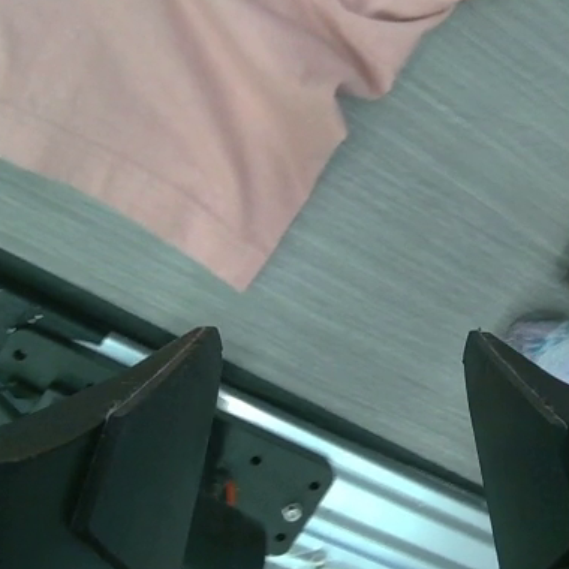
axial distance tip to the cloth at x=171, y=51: 17.8 centimeters
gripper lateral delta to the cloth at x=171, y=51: Left: 8.5 centimeters
